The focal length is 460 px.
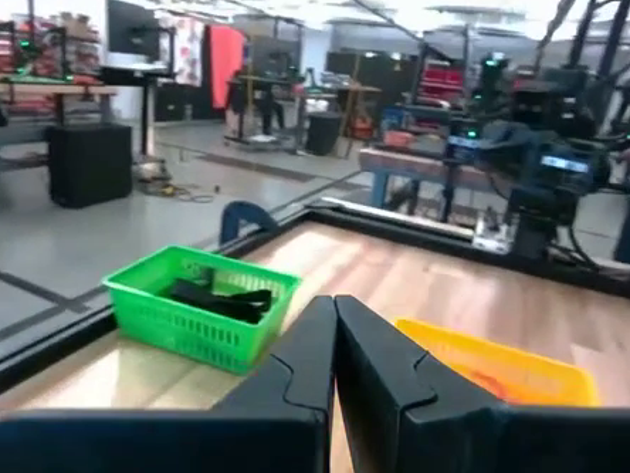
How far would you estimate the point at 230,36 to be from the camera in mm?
4886

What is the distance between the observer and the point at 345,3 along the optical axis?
4.529m

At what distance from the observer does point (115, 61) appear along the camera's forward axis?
12.658ft

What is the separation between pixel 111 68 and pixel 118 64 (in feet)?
0.234

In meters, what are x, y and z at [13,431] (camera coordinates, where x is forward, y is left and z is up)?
(0.034, 0.023, -0.015)

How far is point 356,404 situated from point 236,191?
13.414ft

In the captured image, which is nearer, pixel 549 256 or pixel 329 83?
pixel 549 256

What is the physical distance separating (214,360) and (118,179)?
12.269 feet

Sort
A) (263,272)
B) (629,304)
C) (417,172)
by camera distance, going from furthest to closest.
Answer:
(417,172) → (629,304) → (263,272)

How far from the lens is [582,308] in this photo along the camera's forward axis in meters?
0.610

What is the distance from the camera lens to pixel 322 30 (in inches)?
191.34

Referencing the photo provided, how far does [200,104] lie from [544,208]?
5423mm

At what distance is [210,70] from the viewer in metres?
4.913

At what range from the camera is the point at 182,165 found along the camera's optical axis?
4.789m

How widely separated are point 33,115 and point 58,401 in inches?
156.41

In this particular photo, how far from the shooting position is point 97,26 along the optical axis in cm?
371.3

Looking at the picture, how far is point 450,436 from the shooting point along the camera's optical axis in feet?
0.153

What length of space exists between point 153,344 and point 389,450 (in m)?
0.376

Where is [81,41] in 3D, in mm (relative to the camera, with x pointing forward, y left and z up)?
(3670, 1916, 1597)

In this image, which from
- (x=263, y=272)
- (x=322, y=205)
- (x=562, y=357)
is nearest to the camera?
(x=263, y=272)

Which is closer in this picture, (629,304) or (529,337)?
(529,337)

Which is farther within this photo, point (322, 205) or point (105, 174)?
point (105, 174)

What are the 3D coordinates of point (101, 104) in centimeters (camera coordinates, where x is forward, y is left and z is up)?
(387.1, 184.2, 113.9)
